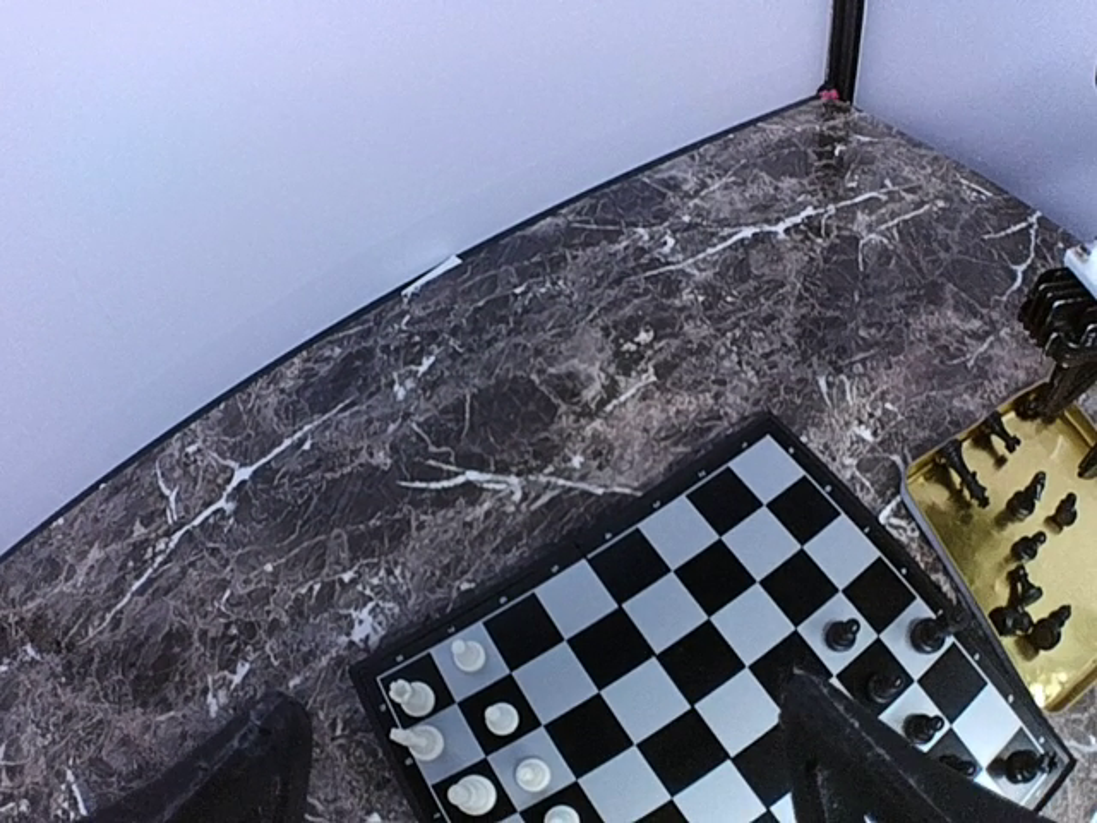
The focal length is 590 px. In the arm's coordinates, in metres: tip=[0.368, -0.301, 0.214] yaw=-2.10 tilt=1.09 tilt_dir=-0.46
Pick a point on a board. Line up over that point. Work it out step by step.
Board: pixel (641, 647)
Spot straight below the gripper: (602, 773)
Offset right in the image ≈ 0.022 m
Offset up in the image ≈ 0.061 m
Image right, in the arm's axes = (cos(yaw), sin(yaw)) = (cos(-2.10), sin(-2.10)) = (-0.505, -0.863)
Image up, in the arm's axes = (-sin(yaw), cos(yaw)) = (0.863, -0.505)
Move = offset right × image right + offset up × image up = 0.022 × (-0.505, -0.863) + 0.061 × (0.863, -0.505) = (0.042, -0.050) m
Target = tip + move = (0.368, -0.301) + (0.042, -0.050) = (0.410, -0.351) m
Distance to move = √(0.042² + (-0.050)²) = 0.065 m
Already lined up (within 0.02 m)? 0.065 ≥ 0.02, so no
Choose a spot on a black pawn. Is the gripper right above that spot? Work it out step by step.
Black pawn: pixel (844, 630)
Spot straight below the gripper: (602, 773)
Offset right in the image ≈ 0.122 m
Offset up in the image ≈ 0.054 m
Image right, in the arm's axes = (cos(yaw), sin(yaw)) = (cos(-2.10), sin(-2.10)) = (-0.505, -0.863)
Image up, in the arm's axes = (-sin(yaw), cos(yaw)) = (0.863, -0.505)
Move = offset right × image right + offset up × image up = 0.122 × (-0.505, -0.863) + 0.054 × (0.863, -0.505) = (-0.015, -0.133) m
Target = tip + move = (0.368, -0.301) + (-0.015, -0.133) = (0.353, -0.434) m
Distance to move = √((-0.015)² + (-0.133)²) = 0.134 m
Lined up (within 0.02 m)? 0.134 ≥ 0.02, so no
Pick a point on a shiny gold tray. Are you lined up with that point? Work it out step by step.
Shiny gold tray: pixel (972, 539)
Spot straight below the gripper: (602, 773)
Offset right in the image ≈ 0.226 m
Offset up in the image ≈ 0.094 m
Image right, in the arm's axes = (cos(yaw), sin(yaw)) = (cos(-2.10), sin(-2.10)) = (-0.505, -0.863)
Image up, in the arm's axes = (-sin(yaw), cos(yaw)) = (0.863, -0.505)
Move = offset right × image right + offset up × image up = 0.226 × (-0.505, -0.863) + 0.094 × (0.863, -0.505) = (-0.033, -0.243) m
Target = tip + move = (0.368, -0.301) + (-0.033, -0.243) = (0.335, -0.544) m
Distance to move = √((-0.033)² + (-0.243)²) = 0.245 m
Lined up (within 0.02 m)? 0.245 ≥ 0.02, so no
